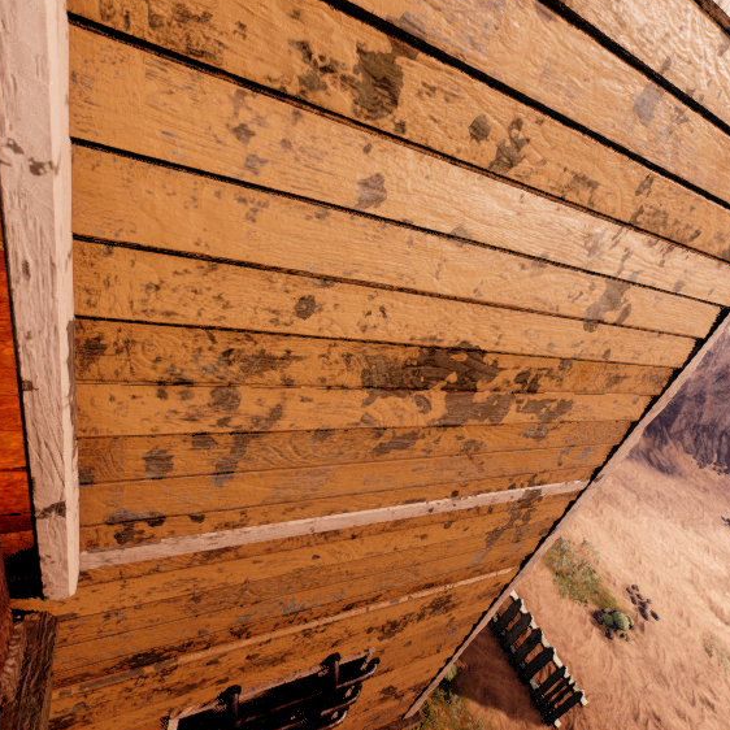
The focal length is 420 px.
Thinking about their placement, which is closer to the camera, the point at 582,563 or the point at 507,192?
the point at 507,192

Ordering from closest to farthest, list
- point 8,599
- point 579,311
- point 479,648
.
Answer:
1. point 8,599
2. point 579,311
3. point 479,648

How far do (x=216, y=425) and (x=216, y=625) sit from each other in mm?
1407

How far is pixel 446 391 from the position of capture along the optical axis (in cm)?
183

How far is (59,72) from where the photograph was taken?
0.76 meters

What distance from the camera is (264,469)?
66.0 inches

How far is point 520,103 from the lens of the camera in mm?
1181

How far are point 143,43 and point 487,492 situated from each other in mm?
2490

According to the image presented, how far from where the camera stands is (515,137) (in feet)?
4.03

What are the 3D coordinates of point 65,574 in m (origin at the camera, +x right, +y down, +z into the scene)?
(-1.00, 0.70, 1.47)

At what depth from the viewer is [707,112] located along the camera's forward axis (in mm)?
1417

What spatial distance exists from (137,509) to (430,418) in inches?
47.3

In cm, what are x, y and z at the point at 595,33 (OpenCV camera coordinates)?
(66, -94, 112)

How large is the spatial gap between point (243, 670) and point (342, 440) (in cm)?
194

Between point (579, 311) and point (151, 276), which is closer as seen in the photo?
point (151, 276)

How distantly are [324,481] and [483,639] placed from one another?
6.99 m

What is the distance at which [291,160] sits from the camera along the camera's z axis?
1.06 metres

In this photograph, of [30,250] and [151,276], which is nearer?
[30,250]

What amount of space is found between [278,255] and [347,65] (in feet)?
1.63

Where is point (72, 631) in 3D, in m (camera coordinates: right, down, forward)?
(-1.23, 1.12, 1.85)

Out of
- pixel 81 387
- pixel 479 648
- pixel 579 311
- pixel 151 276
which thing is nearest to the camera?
pixel 151 276

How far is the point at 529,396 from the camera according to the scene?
2.08 meters

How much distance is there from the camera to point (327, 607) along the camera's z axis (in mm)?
2625
